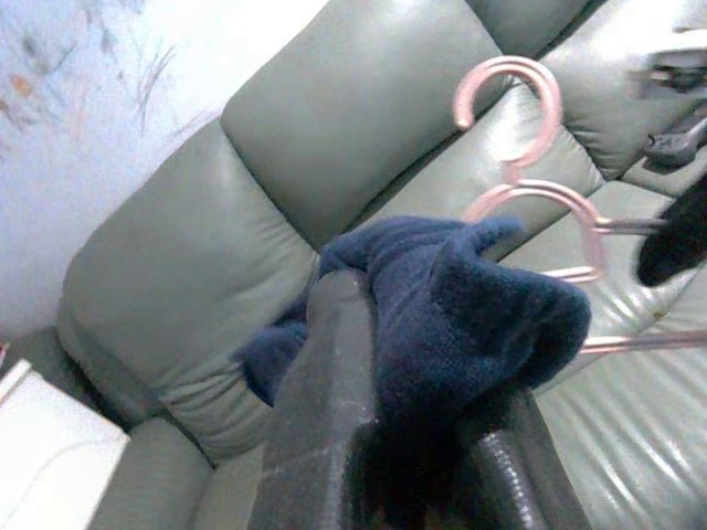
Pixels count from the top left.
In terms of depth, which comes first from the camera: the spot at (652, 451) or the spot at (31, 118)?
Going with the spot at (652, 451).
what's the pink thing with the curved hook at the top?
it's a clothes hanger.
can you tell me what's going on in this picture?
a dark gripper is holding a navy blue cloth in front of a grey-green leather-look couch, with a pink hanger nearby.
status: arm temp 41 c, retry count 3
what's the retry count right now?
it's 3
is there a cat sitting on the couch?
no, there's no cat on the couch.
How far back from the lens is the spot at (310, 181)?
Depth: 903 millimeters.
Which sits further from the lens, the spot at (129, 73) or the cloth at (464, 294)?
Looks like the spot at (129, 73).
